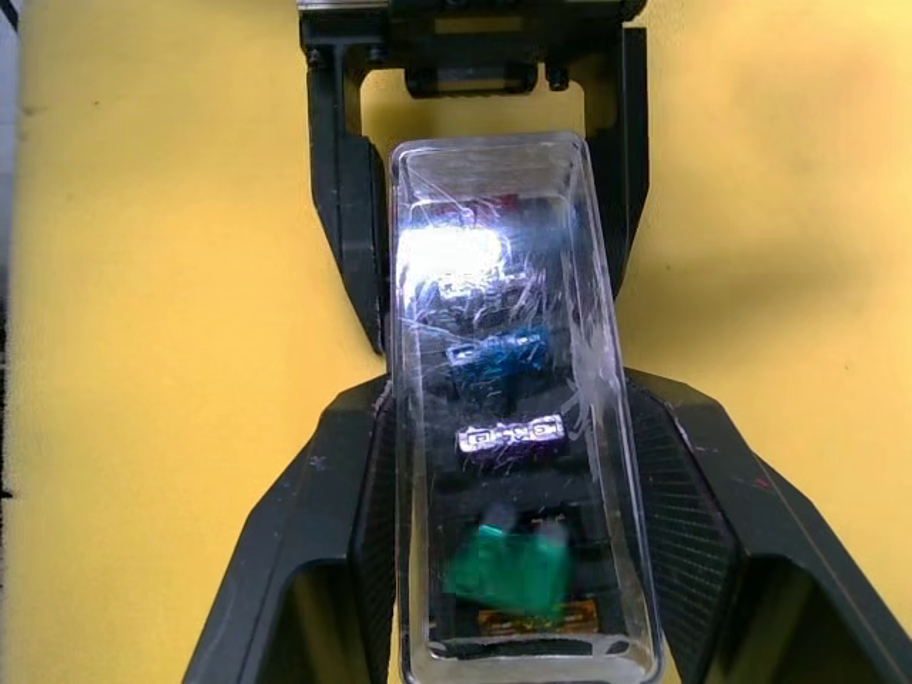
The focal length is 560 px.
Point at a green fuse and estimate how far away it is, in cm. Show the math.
Pixel: (505, 570)
Edges: (463, 548), (567, 577)
Span in the image = sqrt((567 - 463)^2 + (577 - 548)^2) = 108 px
True span: about 1.6 cm
Depth = focal length * true span / span in the image = 560 * 1.6 / 108 = 8.3 cm
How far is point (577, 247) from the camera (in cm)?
10.2
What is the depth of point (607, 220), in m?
0.137
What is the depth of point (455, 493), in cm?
8.8
